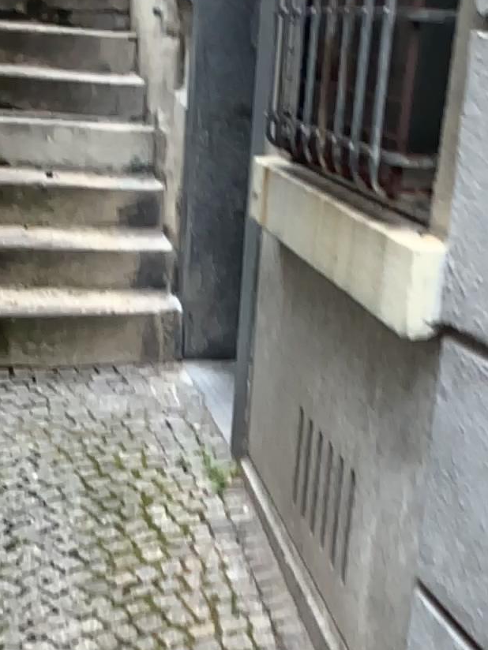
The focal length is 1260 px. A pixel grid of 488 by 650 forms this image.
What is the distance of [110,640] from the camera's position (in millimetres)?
2435

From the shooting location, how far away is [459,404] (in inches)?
68.6

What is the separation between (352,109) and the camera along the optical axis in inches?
85.6

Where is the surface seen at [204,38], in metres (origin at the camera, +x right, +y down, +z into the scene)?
(-0.13, -0.95, 4.31)

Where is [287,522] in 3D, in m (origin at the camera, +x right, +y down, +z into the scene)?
(0.09, 0.43, 2.69)

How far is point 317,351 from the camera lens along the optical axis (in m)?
2.52

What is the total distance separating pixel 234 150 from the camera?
4134mm

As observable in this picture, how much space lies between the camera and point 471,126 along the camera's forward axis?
1.70m

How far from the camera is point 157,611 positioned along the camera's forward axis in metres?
2.56

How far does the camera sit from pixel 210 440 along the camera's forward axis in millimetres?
3468

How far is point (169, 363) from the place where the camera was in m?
4.22
